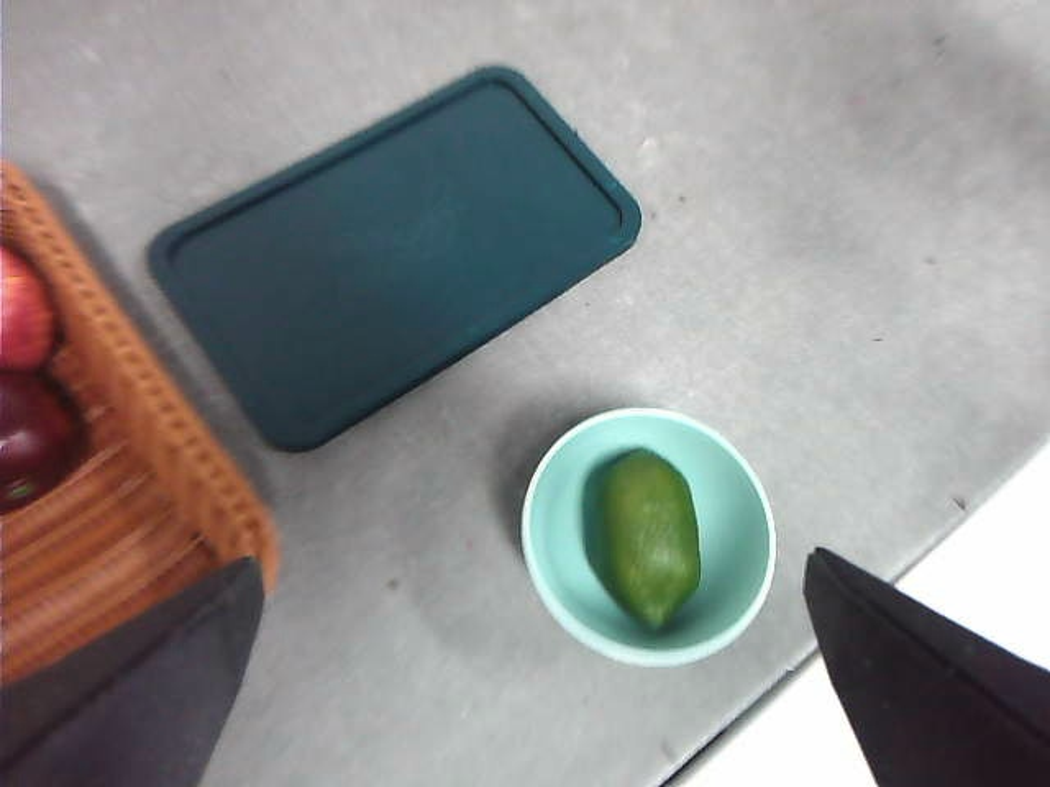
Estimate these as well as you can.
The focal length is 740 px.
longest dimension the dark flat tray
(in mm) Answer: 266mm
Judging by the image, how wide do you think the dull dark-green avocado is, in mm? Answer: 47mm
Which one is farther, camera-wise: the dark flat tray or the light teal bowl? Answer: the dark flat tray
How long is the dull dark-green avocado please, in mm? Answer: 87mm
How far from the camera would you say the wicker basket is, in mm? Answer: 361mm
